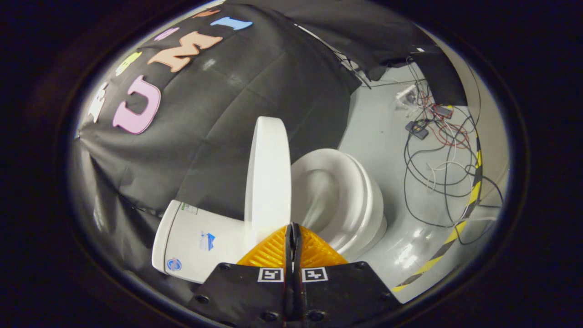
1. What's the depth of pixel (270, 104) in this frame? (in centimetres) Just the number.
63.8
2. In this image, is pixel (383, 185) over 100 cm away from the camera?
No
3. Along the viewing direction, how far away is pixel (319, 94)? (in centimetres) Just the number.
74.8
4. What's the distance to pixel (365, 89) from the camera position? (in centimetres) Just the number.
102.9
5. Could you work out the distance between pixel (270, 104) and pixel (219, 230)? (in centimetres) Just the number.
64.3
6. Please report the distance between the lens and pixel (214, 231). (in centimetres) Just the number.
39.3
